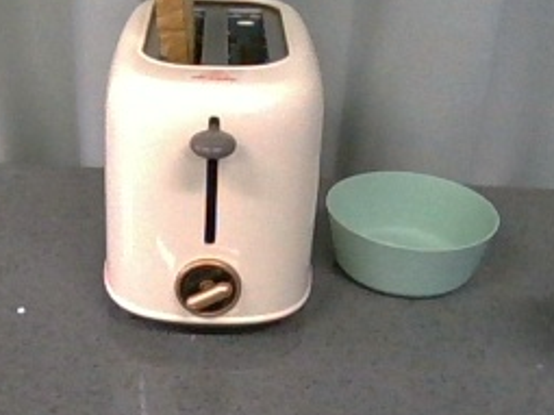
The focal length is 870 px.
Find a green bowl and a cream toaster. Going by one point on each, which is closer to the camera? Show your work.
Green bowl: at (413, 227), depth ≈ 66.4 cm
Cream toaster: at (207, 161), depth ≈ 47.7 cm
Comparison: 47.7 < 66.4
Answer: cream toaster
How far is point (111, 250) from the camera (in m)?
0.54
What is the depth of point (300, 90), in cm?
48.5
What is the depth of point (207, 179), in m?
0.48
